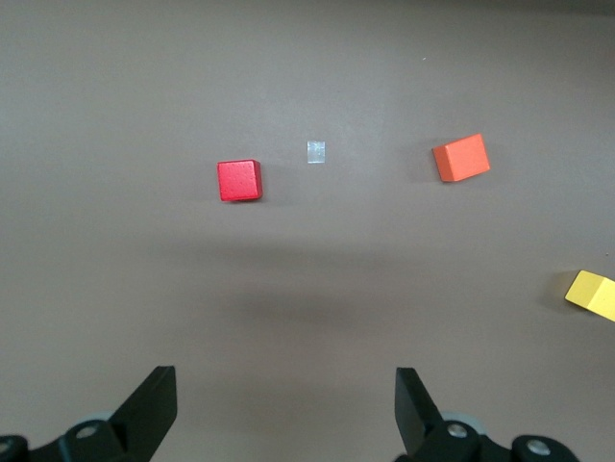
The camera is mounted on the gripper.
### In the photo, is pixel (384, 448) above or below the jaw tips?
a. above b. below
b.

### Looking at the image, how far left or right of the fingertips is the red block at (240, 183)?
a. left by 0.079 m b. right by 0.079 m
a.

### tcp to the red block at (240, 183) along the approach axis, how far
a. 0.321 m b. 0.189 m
a.

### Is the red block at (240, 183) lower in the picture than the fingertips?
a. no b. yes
a.

